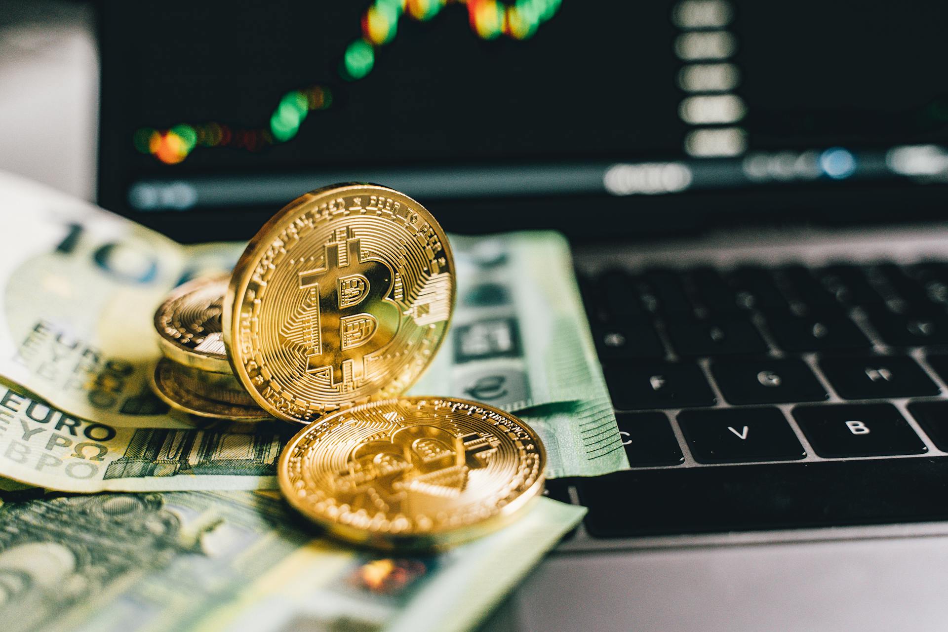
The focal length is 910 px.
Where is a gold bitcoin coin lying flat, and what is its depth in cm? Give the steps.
Location: (413, 471)
Endpoints: (278, 475), (545, 465)
Span in pixels = sqrt((545 - 278)**2 + (475 - 465)**2) = 267 px
True span ~ 3.7 cm
Distance from the camera = focal length * true span / span in pixels = 910 * 3.7 / 267 = 12.6 cm
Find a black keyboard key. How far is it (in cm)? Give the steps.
Location: (857, 430)
Endpoints: (796, 421), (924, 444)
Span in pixels = sqrt((924 - 796)**2 + (444 - 421)**2) = 130 px
True span ~ 2.0 cm
Distance from the camera = focal length * true span / span in pixels = 910 * 2.0 / 130 = 14.0 cm
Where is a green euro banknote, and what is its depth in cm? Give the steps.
Location: (528, 350)
Endpoints: (473, 238), (591, 475)
Span in pixels = sqrt((591 - 473)**2 + (475 - 238)**2) = 265 px
True span ~ 4.8 cm
Distance from the camera = focal length * true span / span in pixels = 910 * 4.8 / 265 = 16.5 cm
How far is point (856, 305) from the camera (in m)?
0.178
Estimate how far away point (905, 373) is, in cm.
15.4
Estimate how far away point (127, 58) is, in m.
0.194
